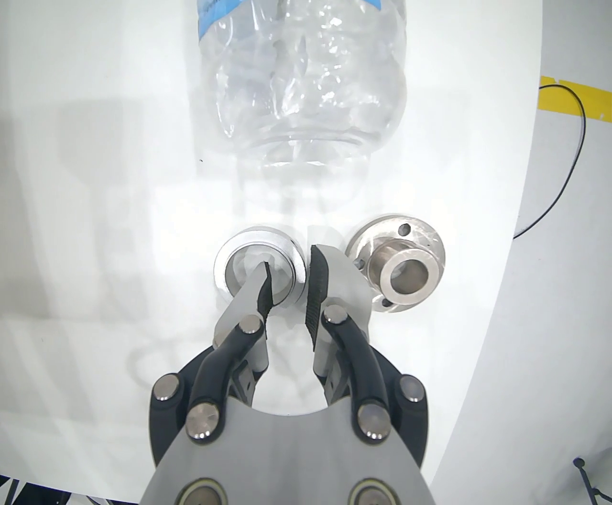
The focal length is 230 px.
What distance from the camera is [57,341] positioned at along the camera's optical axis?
0.509 feet

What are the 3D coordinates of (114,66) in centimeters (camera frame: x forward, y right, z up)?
(10.6, -9.6, 10.1)

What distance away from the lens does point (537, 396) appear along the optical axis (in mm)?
861

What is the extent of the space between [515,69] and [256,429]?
197 millimetres

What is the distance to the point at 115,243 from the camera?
13.4 centimetres

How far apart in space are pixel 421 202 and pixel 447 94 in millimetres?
57

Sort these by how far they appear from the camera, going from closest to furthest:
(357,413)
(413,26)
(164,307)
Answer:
(357,413)
(413,26)
(164,307)

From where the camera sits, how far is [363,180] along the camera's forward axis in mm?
124

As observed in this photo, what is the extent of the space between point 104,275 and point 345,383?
155mm

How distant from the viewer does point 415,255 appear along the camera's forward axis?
0.384ft

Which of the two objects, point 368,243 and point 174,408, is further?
point 368,243

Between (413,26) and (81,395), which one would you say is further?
(81,395)

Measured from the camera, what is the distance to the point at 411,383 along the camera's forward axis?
0.227ft

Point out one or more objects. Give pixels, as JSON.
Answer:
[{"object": "clear plastic bottle", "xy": [306, 72]}, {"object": "metal ring", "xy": [222, 274]}, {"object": "flanged hub", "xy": [401, 272]}]

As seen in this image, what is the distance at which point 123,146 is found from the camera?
118 millimetres

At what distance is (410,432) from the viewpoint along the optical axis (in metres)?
0.064

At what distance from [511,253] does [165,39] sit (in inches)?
38.03

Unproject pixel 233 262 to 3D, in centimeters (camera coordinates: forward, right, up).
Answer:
(14.0, -4.1, -0.2)
